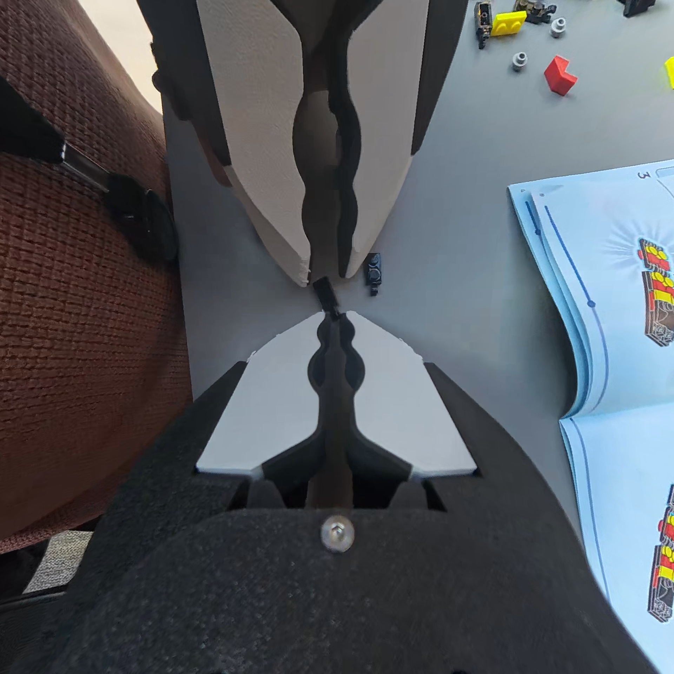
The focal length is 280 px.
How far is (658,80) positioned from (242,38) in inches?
9.07

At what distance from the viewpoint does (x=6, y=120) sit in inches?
3.00

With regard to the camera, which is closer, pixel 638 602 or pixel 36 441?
pixel 36 441

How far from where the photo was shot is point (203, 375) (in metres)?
0.145

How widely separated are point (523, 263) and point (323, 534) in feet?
0.530

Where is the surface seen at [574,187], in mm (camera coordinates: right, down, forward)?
(125, -78, 148)

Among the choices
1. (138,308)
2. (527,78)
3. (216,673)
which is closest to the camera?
(216,673)

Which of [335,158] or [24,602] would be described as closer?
[335,158]

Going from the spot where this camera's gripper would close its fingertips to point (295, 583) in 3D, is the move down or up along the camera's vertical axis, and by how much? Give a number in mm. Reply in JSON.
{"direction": "down", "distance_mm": 48}

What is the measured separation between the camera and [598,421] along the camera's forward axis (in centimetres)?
14.2

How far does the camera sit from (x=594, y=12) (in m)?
0.161

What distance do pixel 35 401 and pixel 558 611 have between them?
0.157 meters

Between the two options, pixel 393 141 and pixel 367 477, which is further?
pixel 393 141

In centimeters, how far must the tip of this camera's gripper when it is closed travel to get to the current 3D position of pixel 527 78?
17.3

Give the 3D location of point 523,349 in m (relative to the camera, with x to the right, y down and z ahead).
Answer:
(0.097, 0.006, 0.147)

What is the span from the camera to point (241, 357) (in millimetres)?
146

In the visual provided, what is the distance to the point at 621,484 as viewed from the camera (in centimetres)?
14.0

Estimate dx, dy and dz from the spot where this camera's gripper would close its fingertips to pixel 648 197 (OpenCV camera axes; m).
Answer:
(0.162, -0.062, 0.003)

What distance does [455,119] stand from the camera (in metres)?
0.157

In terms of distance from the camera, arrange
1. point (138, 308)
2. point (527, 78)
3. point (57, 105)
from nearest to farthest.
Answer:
point (57, 105) < point (138, 308) < point (527, 78)

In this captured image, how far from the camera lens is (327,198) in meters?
0.153

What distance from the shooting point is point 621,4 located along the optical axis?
162 mm

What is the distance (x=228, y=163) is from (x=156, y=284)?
8.3cm

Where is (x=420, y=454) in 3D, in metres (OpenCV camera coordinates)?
(0.020, 0.028, 0.067)

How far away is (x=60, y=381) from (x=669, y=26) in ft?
1.175

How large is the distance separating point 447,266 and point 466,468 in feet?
0.372

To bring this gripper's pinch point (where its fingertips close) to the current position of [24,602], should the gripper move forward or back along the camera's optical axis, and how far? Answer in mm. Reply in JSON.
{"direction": "forward", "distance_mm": 86}
